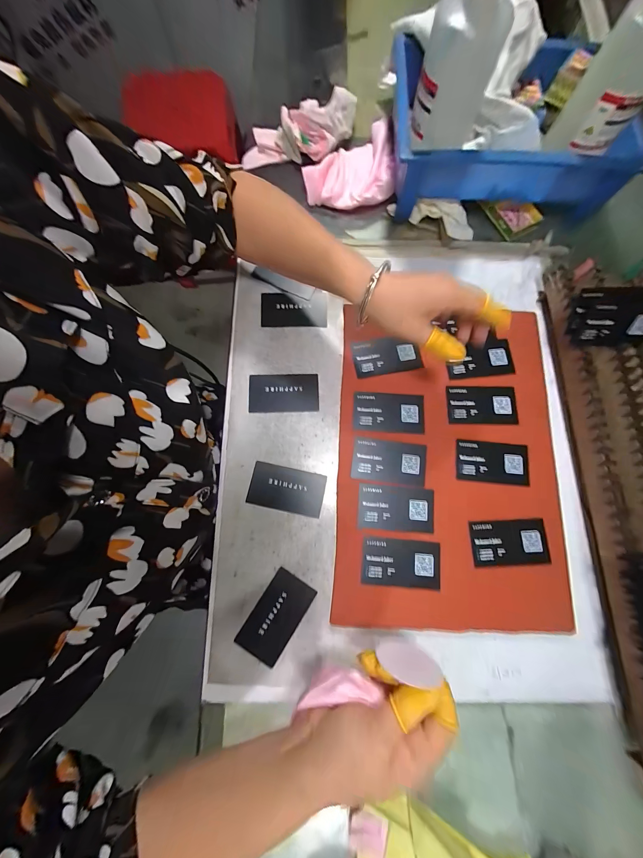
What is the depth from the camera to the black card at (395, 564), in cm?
31.1
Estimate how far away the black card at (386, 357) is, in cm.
36.2
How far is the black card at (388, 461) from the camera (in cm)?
33.5
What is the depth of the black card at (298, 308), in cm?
37.9
